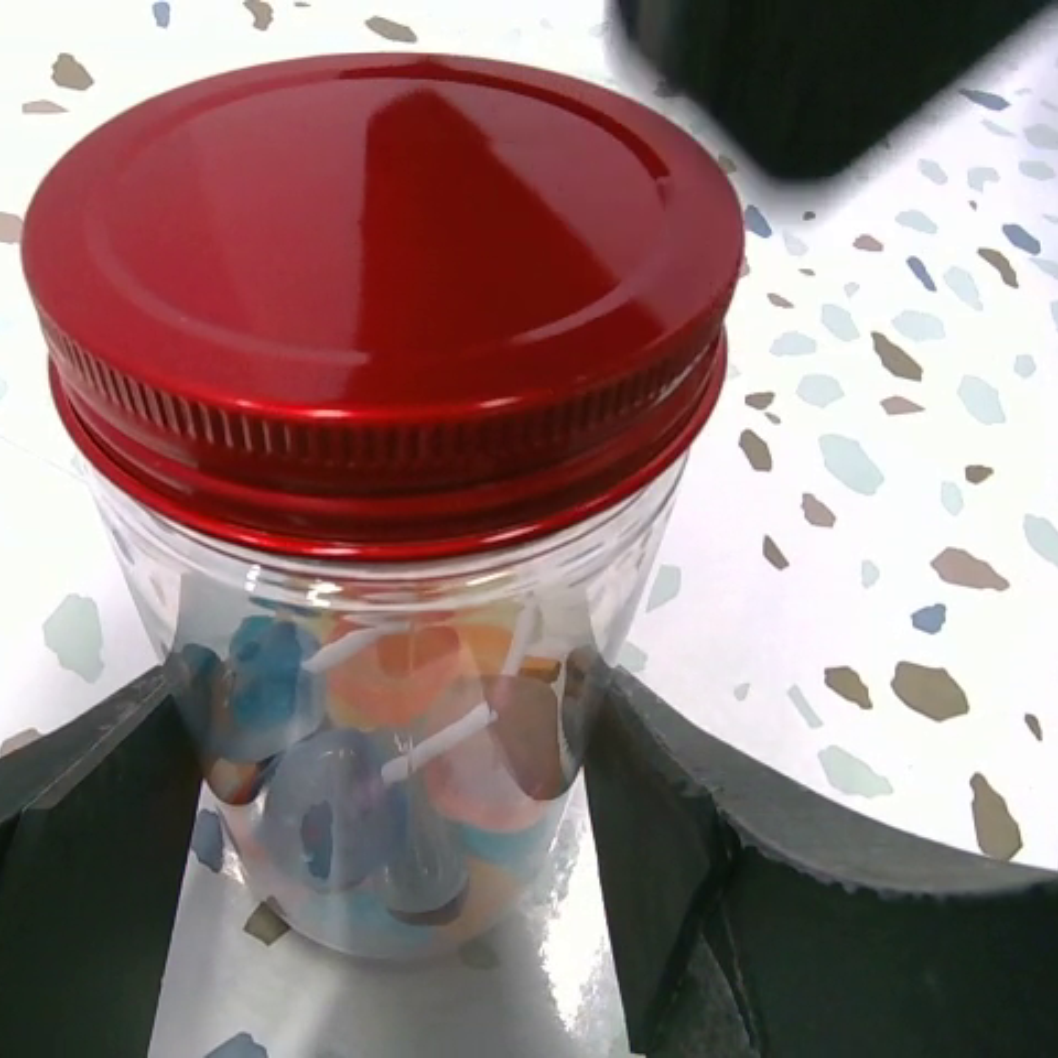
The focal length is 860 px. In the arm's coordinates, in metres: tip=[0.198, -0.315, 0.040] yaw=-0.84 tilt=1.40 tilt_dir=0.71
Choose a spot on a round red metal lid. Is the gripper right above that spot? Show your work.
Round red metal lid: pixel (384, 243)
Where the gripper would land: (394, 677)
Offset right in the picture: about -0.008 m
Offset up in the picture: about -0.001 m
Picture right, in the arm's axes = (cos(yaw), sin(yaw)) = (cos(-0.84), sin(-0.84)) = (0.667, -0.745)
Picture up, in the arm's axes = (-sin(yaw), cos(yaw)) = (0.745, 0.667)
Move = offset right * picture right + offset up * picture up = -0.008 * (0.667, -0.745) + (-0.001) * (0.745, 0.667) = (-0.006, 0.005) m
New position = tip + move = (0.198, -0.315) + (-0.006, 0.005) = (0.192, -0.310) m
Distance to move = sqrt((-0.006)^2 + 0.005^2) = 0.008 m
Lined up (within 0.02 m)? 0.008 < 0.02, so yes
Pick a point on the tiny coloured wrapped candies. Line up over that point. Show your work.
Tiny coloured wrapped candies: pixel (384, 719)
Where the gripper would land: (394, 677)
Offset right in the picture: about -0.004 m
Offset up in the picture: about -0.029 m
Picture right, in the arm's axes = (cos(yaw), sin(yaw)) = (cos(-0.84), sin(-0.84)) = (0.667, -0.745)
Picture up, in the arm's axes = (-sin(yaw), cos(yaw)) = (0.745, 0.667)
Move = offset right * picture right + offset up * picture up = -0.004 * (0.667, -0.745) + (-0.029) * (0.745, 0.667) = (-0.024, -0.016) m
New position = tip + move = (0.198, -0.315) + (-0.024, -0.016) = (0.174, -0.331) m
Distance to move = sqrt((-0.024)^2 + (-0.016)^2) = 0.029 m
Lined up already (within 0.02 m)? 0.029 >= 0.02, so no
